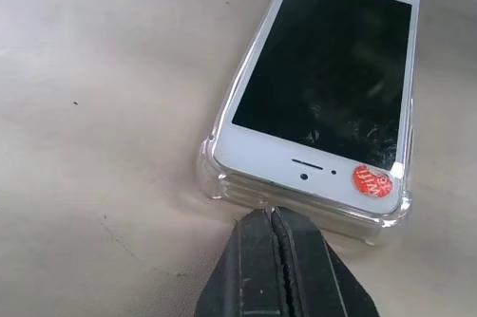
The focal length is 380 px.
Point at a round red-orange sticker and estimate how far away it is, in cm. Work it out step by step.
Location: (371, 178)
Endpoints: (352, 175), (391, 190)
Size in the image = √((391 - 352)² + (190 - 175)²) = 42 px
Physical size ≈ 1.1 cm
Depth = focal length · physical size / size in the image = 380 · 1.1 / 42 = 10.0 cm
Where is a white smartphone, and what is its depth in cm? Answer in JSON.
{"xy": [328, 83], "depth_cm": 12.0}
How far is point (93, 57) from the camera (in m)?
0.126
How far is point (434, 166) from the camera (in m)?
0.122
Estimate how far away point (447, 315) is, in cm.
9.9
